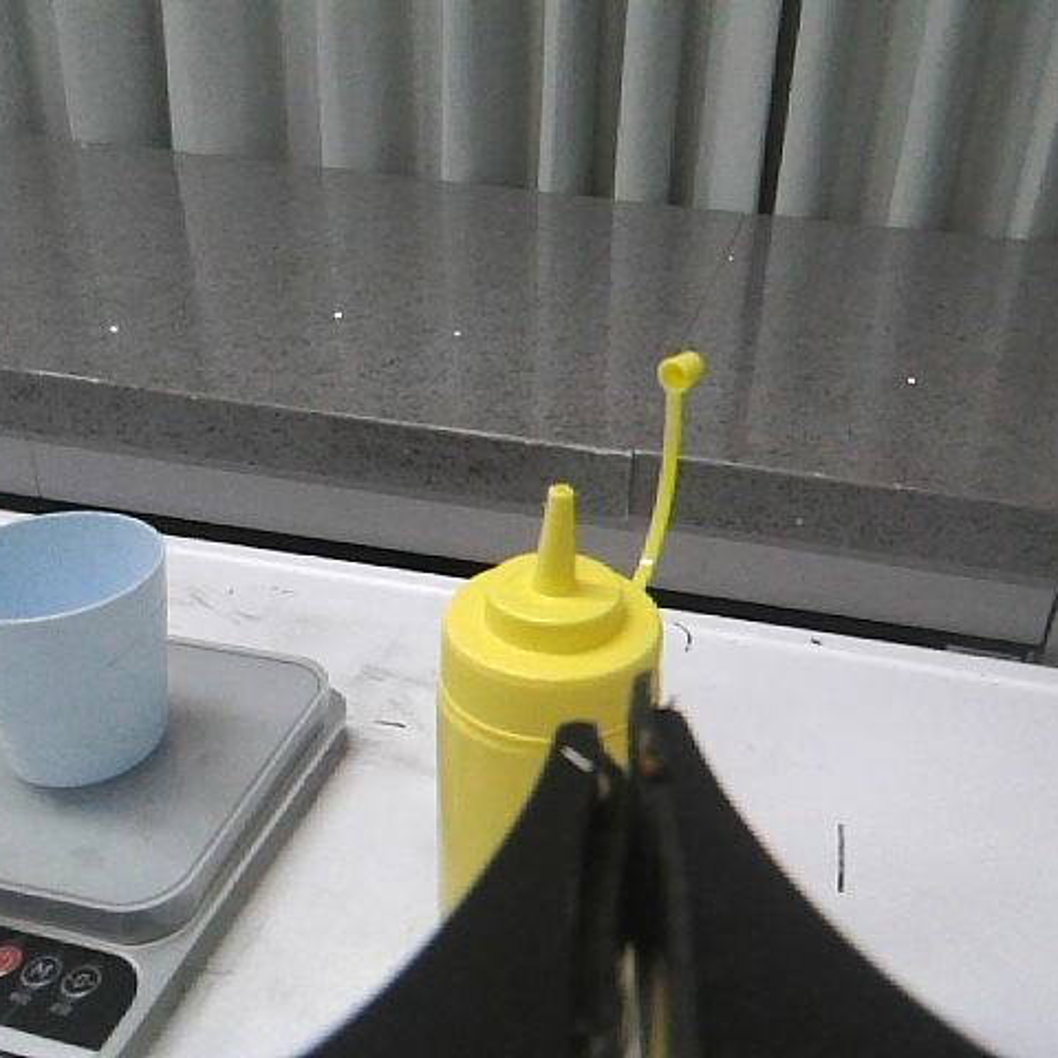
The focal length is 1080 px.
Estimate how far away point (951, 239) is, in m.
1.034
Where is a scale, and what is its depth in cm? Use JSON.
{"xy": [65, 909], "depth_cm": 36.7}
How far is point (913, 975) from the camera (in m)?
0.401
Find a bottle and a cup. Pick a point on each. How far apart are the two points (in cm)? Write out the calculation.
Bottle: at (554, 638), depth ~ 28.3 cm
Cup: at (29, 600), depth ~ 41.0 cm
Gap in the image plane ~ 20.2 cm
Depth gap = 41.0 - 28.3 = 12.7 cm
Distance = sqrt(gap in the image plane**2 + depth gap**2) = sqrt(20.2**2 + 12.7**2) = 23.9 cm
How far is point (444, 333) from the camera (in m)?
0.713
